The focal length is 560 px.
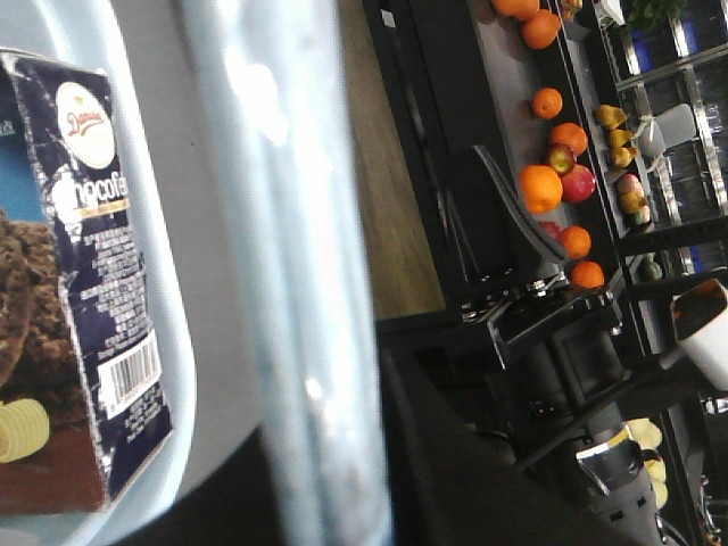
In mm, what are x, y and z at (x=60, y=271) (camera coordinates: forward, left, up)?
(141, 72, -6)

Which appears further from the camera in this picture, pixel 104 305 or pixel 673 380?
pixel 673 380

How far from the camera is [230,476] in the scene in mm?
74

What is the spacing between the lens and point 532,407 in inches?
10.30

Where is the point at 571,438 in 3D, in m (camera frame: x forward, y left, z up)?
(0.258, -0.101, -0.087)

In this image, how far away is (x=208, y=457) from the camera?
308 mm

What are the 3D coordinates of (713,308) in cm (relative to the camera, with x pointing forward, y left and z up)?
(24.1, -15.5, -2.6)

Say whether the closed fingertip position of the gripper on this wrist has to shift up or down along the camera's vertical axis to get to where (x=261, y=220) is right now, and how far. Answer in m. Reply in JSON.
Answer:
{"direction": "up", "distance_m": 0.033}

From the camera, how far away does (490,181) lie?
0.28 metres

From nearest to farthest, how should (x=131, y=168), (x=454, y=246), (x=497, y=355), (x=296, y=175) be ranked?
(x=296, y=175) → (x=131, y=168) → (x=497, y=355) → (x=454, y=246)

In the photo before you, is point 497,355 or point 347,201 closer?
point 347,201

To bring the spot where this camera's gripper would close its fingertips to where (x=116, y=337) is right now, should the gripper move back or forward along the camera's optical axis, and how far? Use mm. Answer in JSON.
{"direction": "forward", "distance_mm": 35}

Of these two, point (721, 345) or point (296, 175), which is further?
point (721, 345)

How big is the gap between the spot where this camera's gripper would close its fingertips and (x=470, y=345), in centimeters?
11.9

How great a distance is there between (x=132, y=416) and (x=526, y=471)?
0.617 feet

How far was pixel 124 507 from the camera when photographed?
19.7cm

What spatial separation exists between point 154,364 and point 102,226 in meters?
0.05

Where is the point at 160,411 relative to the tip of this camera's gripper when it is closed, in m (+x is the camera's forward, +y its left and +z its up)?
(0.053, 0.058, -0.020)

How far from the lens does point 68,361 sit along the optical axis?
5.75 inches

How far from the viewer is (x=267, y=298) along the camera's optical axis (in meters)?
0.06

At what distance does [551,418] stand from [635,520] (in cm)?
5.8

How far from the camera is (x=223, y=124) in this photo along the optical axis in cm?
5.7

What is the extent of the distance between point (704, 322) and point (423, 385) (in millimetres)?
193

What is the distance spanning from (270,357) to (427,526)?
0.03 meters

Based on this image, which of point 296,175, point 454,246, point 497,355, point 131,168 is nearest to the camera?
point 296,175

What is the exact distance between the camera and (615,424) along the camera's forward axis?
0.26m

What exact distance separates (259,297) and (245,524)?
25mm
